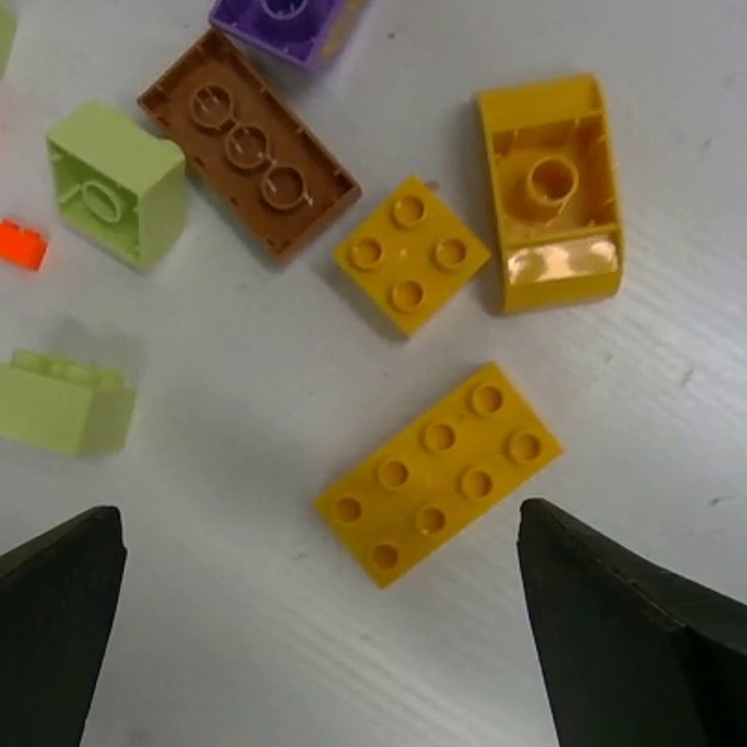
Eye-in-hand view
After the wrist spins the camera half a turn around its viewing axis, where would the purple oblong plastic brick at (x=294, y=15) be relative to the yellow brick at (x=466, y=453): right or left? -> Right
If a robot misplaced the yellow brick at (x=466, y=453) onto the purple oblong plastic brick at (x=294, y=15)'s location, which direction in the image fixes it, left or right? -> Right
